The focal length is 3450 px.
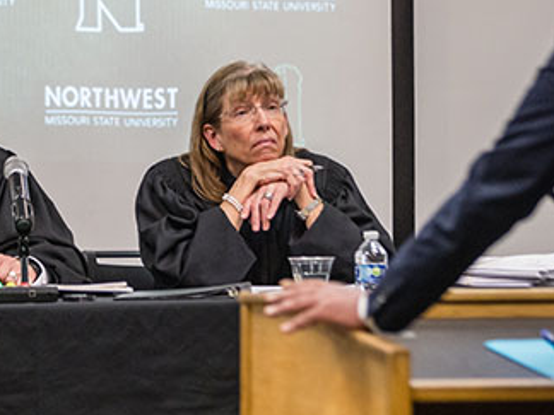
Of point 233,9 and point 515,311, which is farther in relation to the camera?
point 233,9

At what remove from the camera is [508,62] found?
39.6ft

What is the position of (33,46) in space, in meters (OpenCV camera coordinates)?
(-0.79, -0.52, 11.15)

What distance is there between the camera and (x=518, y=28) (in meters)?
12.1

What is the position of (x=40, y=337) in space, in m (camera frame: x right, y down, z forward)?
(-0.47, 0.26, 6.88)

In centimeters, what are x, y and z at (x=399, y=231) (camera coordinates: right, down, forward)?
(40, 8, 1144)

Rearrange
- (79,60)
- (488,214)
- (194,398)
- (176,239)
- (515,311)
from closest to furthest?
(488,214)
(515,311)
(194,398)
(176,239)
(79,60)

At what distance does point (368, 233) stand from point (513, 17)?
3.85 meters

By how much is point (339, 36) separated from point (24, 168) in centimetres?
384

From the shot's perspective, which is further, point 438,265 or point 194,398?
point 194,398

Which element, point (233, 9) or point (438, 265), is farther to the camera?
point (233, 9)

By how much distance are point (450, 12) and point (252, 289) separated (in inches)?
173

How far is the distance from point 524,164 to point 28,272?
372 centimetres

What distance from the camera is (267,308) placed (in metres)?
5.02

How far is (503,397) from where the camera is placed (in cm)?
480

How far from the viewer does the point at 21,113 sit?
11118 millimetres

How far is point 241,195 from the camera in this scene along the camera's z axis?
8788 mm

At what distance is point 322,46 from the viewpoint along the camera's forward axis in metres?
11.5

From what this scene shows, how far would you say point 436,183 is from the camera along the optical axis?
1195 centimetres

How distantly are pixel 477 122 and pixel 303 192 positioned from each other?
3245 millimetres

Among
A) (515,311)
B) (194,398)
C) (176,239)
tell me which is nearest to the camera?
(515,311)

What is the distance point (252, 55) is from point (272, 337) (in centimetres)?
628

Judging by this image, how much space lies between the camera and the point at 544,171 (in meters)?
4.46
